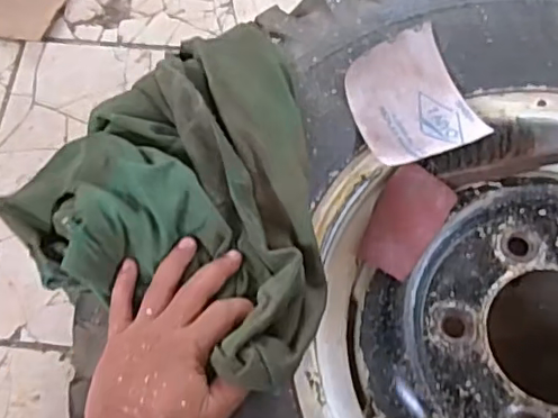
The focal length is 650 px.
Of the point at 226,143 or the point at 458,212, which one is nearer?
the point at 226,143

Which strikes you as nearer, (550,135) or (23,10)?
(550,135)

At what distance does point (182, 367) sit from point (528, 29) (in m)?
0.434

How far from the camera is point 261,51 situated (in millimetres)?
596

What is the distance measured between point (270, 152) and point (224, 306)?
0.133m

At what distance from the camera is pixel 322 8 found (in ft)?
2.093

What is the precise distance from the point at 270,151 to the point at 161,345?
177 millimetres

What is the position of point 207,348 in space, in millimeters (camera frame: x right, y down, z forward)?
(-50, 98, 451)

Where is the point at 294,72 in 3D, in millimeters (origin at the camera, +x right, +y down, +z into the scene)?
(13, -122, 579)

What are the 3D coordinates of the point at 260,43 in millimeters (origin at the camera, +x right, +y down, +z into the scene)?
(-17, -155, 605)

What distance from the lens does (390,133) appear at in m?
0.576

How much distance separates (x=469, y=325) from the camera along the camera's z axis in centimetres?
54.8

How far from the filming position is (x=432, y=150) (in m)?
0.564

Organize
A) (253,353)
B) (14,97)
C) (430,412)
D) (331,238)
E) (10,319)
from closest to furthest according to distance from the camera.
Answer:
1. (253,353)
2. (430,412)
3. (331,238)
4. (10,319)
5. (14,97)

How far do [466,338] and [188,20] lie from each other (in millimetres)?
559

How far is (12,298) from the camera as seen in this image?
0.709m

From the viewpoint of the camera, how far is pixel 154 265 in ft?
1.615

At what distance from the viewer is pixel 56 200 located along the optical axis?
1.754 ft

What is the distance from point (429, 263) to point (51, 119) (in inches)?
20.13

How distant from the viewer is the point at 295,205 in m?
0.519

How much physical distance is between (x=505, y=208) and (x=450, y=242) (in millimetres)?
60

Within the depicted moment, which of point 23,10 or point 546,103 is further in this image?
point 23,10

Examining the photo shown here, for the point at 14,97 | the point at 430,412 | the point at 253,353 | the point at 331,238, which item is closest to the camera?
the point at 253,353
